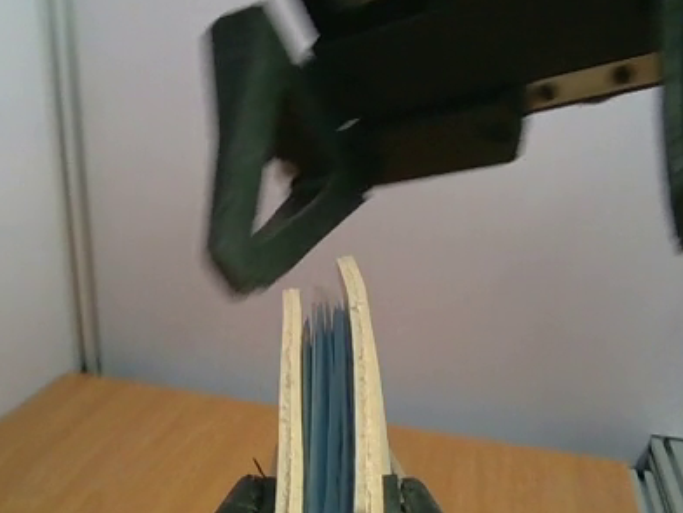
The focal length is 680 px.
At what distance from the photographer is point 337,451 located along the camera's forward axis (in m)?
0.085

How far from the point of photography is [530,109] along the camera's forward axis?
19.3 centimetres

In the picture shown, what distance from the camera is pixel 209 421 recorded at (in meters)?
0.795

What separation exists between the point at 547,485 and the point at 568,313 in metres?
0.189

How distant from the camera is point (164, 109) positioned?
812 millimetres

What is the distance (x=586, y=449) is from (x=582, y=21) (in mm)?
731

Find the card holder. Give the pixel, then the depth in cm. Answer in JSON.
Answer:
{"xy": [370, 438], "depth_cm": 8.6}

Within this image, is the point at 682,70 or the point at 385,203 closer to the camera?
the point at 682,70

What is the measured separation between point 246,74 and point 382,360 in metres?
0.689

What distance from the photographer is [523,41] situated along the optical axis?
180 millimetres

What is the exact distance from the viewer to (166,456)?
0.724 metres

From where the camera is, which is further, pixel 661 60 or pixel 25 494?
pixel 25 494

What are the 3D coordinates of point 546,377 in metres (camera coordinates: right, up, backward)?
(0.237, -0.141, -0.792)

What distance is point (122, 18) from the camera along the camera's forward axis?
2.597 feet

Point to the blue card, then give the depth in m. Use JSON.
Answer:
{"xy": [328, 384], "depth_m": 0.098}

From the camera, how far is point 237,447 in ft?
2.441

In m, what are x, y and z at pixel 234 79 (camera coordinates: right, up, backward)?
(-0.027, 0.044, -0.170)

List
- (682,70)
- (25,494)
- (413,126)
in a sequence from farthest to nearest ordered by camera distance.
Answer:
(25,494) > (413,126) > (682,70)
